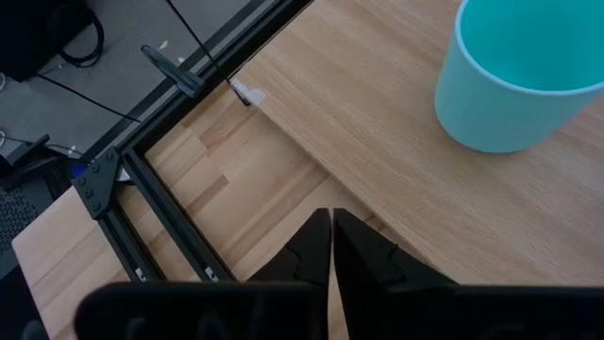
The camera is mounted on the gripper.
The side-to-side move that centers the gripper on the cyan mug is 100mm right.
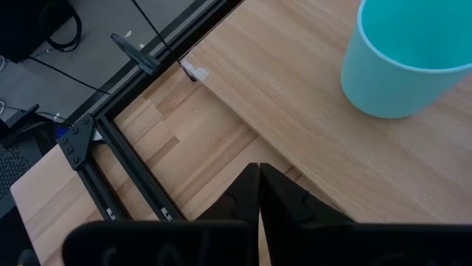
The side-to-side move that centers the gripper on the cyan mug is 148mm right.
